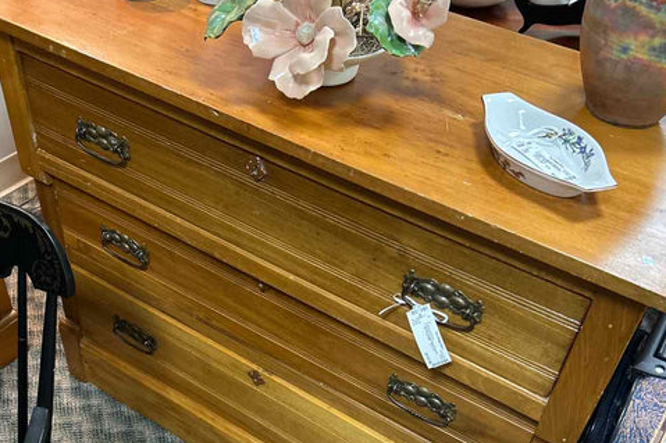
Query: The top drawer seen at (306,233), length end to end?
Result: Maybe 0.81 m.
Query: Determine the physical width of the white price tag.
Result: 0.03 m, roughly.
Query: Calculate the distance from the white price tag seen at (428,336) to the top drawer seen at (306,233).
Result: Estimated: 0.22 m.
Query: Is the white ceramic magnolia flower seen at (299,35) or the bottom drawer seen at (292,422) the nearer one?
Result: The nearer one is the white ceramic magnolia flower.
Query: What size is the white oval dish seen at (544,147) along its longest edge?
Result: 0.19 m, roughly.
